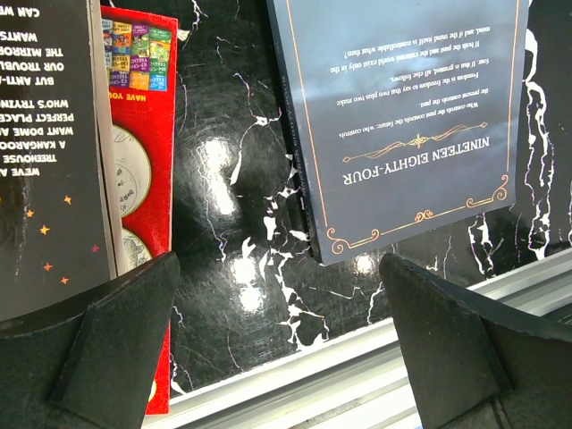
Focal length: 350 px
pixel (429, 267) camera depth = 25.1 cm
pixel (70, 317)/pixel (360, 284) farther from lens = pixel (360, 284)
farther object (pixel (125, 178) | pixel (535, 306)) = pixel (535, 306)
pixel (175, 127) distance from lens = 17.9 cm
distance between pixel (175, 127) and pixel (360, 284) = 15.1 cm
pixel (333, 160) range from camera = 19.0 cm
